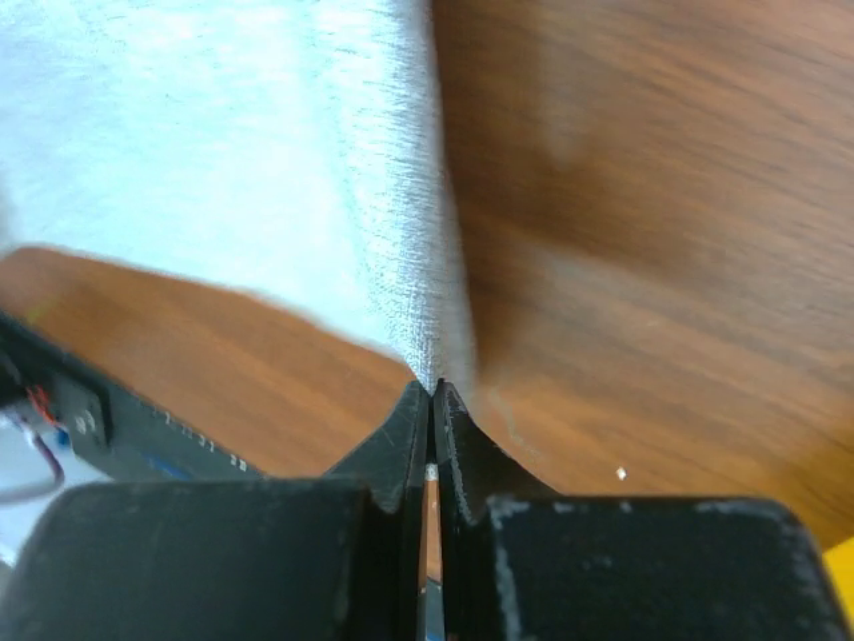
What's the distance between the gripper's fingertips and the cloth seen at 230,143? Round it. I'd put it at 6 in.
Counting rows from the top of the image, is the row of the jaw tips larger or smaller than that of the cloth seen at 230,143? The row number is larger for the jaw tips.
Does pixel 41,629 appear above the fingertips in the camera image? No.
